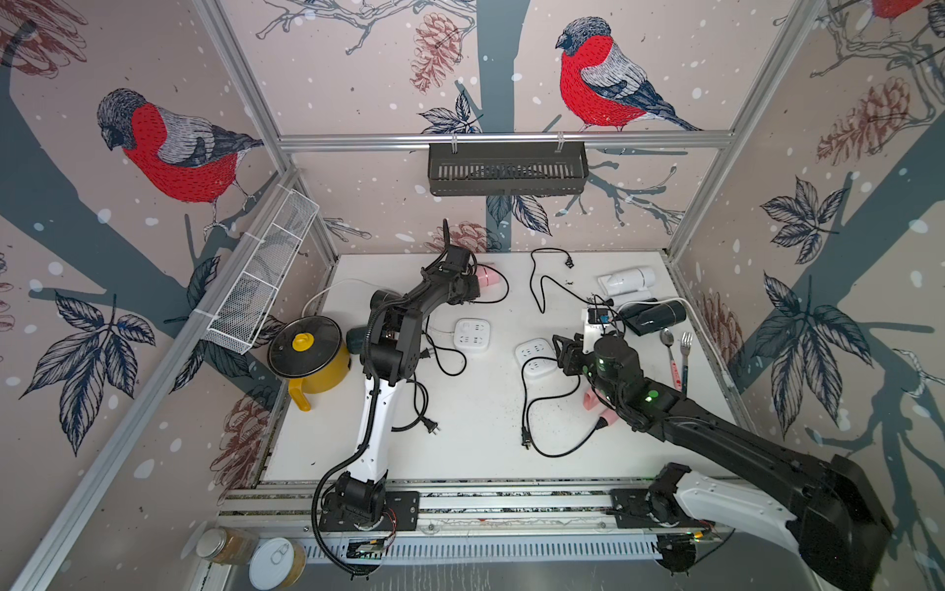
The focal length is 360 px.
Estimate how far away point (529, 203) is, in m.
1.138
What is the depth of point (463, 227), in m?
1.197
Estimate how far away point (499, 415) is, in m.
0.881
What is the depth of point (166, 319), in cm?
64.4
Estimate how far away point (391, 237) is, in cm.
123.1
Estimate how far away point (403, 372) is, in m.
0.630
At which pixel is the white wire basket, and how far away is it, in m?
(236, 324), 0.732 m
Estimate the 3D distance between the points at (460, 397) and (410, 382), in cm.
13.6
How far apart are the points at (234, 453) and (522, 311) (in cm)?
78.6
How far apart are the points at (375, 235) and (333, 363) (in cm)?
51.5
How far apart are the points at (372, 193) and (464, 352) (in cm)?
55.4
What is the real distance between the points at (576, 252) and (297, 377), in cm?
92.6
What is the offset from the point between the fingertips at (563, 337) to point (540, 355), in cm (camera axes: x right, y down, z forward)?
-3.3, 6.9, 13.0
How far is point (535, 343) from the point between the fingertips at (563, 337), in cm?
16.9
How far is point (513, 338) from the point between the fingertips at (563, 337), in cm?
20.9
